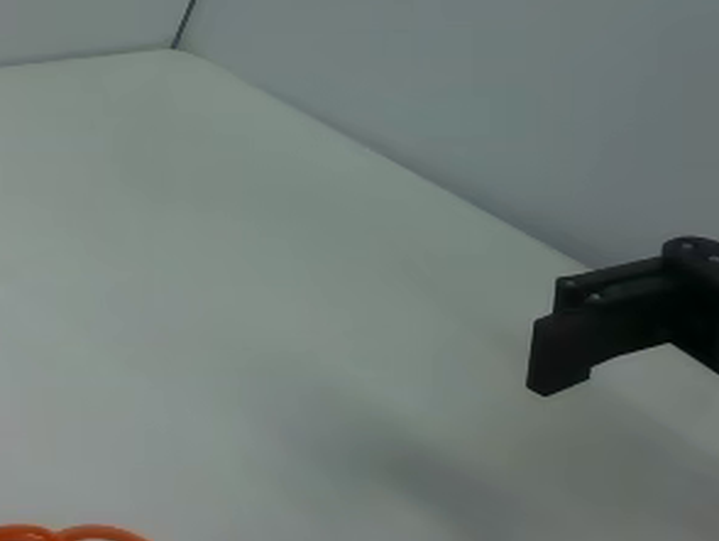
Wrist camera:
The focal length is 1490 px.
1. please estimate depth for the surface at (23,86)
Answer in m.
Roughly 0.705 metres from the viewpoint.
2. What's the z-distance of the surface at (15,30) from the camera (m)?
I'd say 0.706 metres.
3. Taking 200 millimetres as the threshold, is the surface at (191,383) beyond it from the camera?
Yes
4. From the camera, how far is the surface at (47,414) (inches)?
Approximately 17.8 inches.
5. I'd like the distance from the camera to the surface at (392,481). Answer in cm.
Roughly 51.5 centimetres from the viewpoint.
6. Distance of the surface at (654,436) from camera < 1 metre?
Yes
